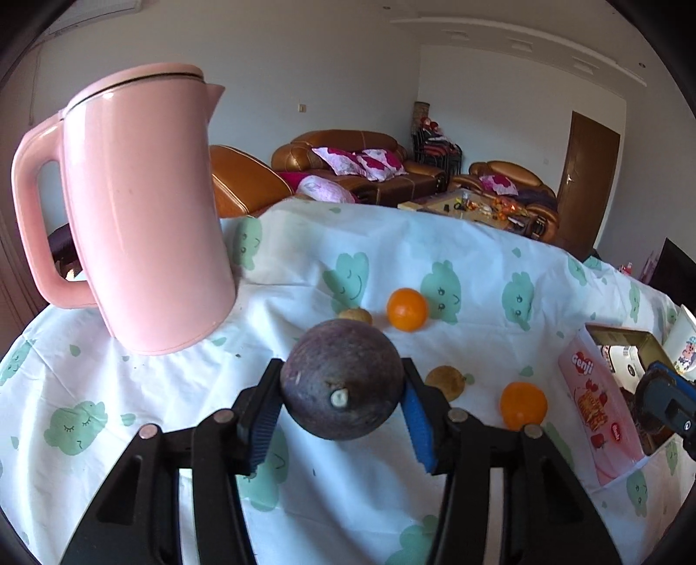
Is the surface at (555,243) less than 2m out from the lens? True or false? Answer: false
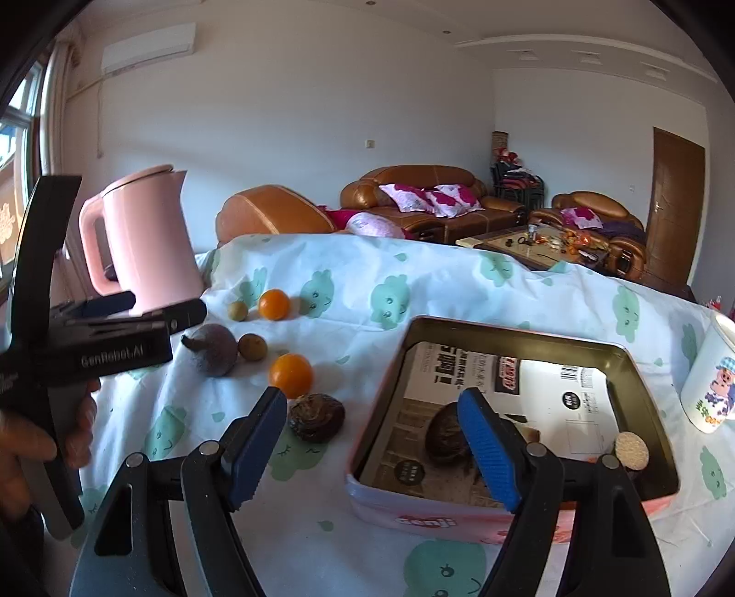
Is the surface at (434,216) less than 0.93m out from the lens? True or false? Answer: false
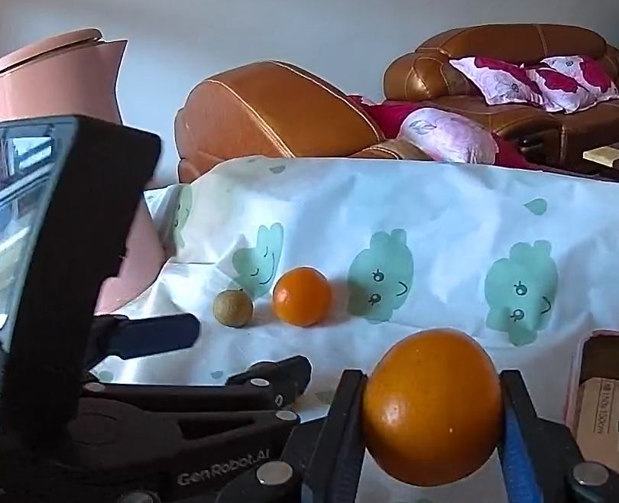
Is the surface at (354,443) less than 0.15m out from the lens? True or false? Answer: true
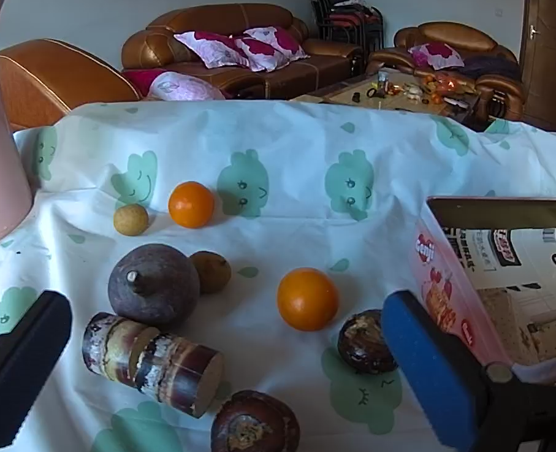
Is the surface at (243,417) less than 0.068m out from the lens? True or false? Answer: false
